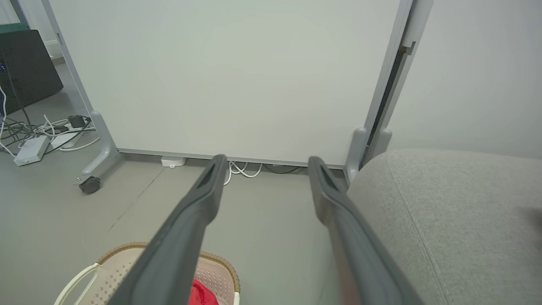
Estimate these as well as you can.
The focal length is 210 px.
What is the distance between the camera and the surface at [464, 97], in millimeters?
About 576mm.

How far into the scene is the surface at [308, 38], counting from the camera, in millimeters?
About 545mm.

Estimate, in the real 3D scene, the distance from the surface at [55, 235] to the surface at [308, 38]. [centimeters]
About 94.7cm.

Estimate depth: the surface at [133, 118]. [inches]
About 29.5in.

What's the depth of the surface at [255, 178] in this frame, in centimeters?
About 82.2cm.

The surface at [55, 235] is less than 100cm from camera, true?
Yep.

